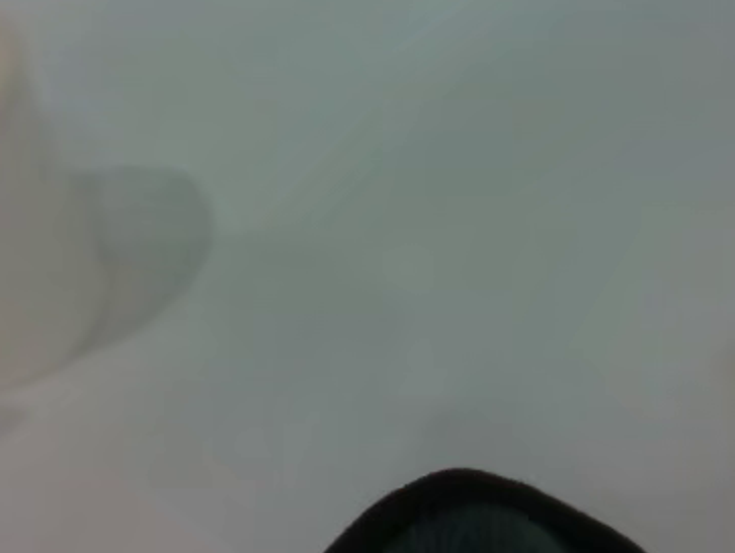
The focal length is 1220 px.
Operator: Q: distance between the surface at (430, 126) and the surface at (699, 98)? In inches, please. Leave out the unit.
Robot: 3.1
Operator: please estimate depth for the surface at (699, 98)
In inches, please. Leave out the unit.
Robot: 13.6
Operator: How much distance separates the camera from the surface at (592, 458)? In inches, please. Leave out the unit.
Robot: 11.0
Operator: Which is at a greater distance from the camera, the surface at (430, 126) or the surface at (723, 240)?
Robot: surface at (430, 126)
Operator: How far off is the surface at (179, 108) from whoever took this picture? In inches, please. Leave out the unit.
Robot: 15.8
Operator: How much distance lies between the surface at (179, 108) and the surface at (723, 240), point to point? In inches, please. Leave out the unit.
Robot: 7.2
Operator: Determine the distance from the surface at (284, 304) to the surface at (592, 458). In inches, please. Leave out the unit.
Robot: 3.8
